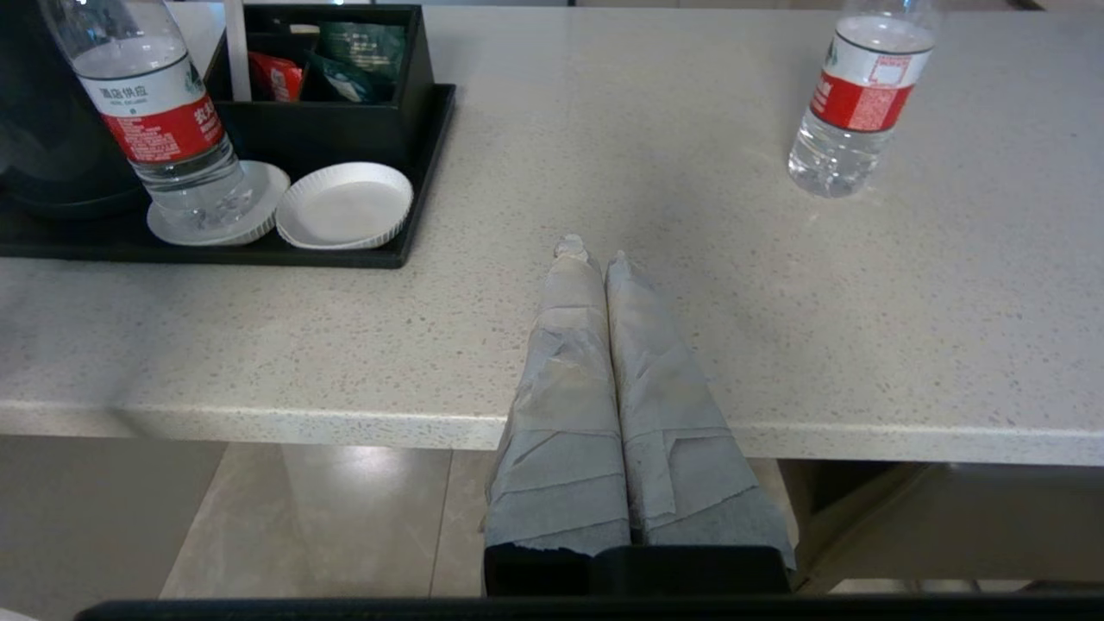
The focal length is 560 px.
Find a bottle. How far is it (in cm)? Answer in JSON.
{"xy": [883, 41], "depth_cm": 35.7}
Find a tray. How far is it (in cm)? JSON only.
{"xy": [116, 238], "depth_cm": 41.4}
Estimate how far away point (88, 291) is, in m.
0.392
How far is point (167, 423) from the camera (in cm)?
33.6
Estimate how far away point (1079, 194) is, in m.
0.427
